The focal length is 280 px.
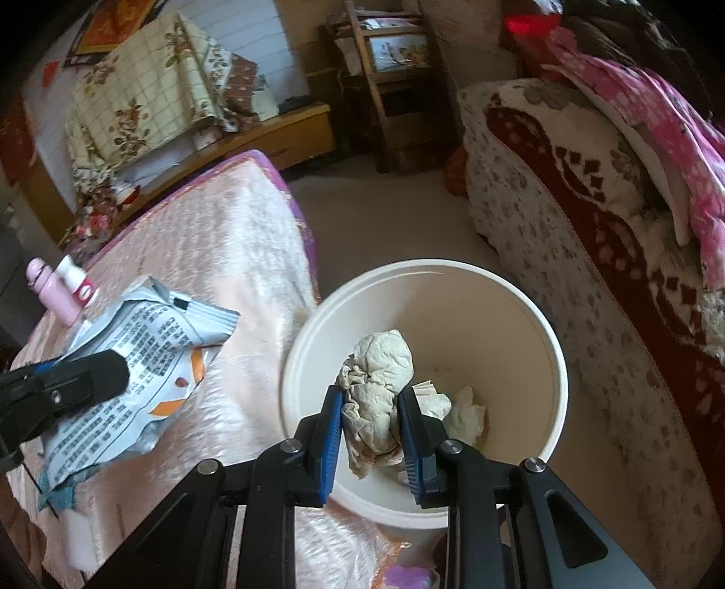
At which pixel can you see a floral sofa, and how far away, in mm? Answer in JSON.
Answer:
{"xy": [588, 254], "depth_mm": 314}

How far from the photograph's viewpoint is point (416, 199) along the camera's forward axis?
1030 millimetres

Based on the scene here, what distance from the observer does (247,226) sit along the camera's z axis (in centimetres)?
32.3

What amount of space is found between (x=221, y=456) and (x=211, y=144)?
163.3 centimetres

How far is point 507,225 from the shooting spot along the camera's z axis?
1.959ft

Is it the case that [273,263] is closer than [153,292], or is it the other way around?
[153,292]

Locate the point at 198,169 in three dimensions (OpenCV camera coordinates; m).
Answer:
(-0.846, -0.753, 1.066)

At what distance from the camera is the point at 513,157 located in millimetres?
438

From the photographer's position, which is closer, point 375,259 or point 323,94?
point 375,259

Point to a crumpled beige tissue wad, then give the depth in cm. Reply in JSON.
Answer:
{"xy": [378, 393], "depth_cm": 11.0}

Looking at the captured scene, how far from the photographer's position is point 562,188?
1.084 ft

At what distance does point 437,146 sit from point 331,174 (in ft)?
1.896

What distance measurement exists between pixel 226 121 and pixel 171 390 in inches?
60.59

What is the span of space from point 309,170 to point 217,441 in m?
1.590

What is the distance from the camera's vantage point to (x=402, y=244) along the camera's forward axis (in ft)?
2.915

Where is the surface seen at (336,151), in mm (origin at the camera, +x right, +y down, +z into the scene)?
(-169, -950, 1370)

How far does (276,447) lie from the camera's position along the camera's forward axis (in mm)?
76

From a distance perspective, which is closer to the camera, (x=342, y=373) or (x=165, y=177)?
(x=342, y=373)

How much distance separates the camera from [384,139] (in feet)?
3.329

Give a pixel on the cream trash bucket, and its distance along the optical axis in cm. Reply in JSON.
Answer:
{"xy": [534, 325], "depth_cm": 23.9}
